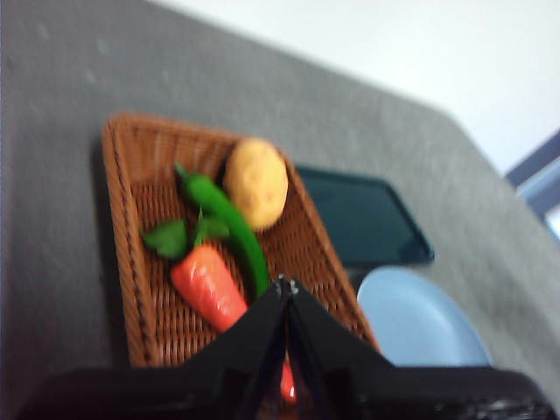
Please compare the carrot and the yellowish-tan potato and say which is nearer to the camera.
The carrot
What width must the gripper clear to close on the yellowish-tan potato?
About 6.6 cm
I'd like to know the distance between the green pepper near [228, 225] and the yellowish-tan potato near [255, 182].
About 4.8 cm
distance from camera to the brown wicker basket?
About 28.4 cm
